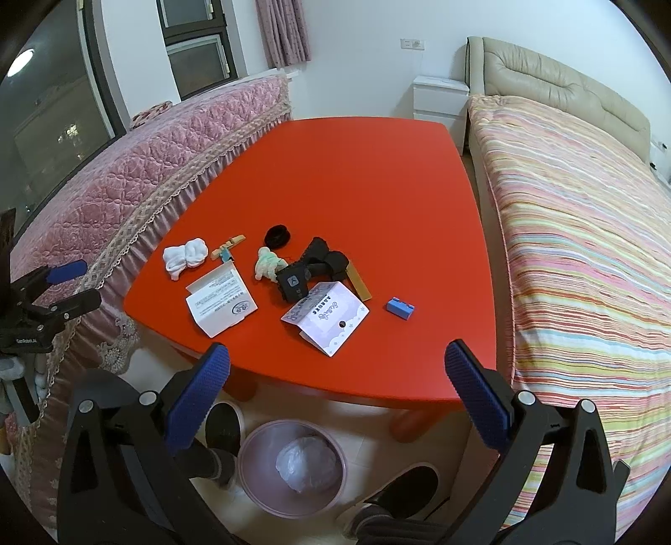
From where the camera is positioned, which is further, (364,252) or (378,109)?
(378,109)

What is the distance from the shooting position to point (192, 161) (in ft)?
1.57

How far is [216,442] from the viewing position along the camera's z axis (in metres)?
0.53

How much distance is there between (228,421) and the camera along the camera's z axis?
1.909 ft

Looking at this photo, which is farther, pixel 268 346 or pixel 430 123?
pixel 430 123

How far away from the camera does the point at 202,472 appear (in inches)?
13.58

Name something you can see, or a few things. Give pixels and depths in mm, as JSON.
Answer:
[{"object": "pink card", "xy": [325, 315], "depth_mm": 248}, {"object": "pink bin", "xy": [251, 451], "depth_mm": 414}]

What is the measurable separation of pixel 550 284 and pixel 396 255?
282mm

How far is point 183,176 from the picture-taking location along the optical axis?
0.47 meters

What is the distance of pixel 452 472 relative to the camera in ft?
1.48

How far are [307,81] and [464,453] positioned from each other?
2.44m

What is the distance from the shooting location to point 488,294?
0.851ft

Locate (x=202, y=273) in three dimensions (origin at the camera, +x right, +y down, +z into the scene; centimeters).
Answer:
(-18.8, 0.3, 33.4)

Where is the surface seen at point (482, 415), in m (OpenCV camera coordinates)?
(0.051, 0.050, 0.069)

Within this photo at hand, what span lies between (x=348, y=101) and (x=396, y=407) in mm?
2156

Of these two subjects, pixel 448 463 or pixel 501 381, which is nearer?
pixel 501 381

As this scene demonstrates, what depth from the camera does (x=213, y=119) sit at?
0.49m

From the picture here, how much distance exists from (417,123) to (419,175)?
1.049 feet
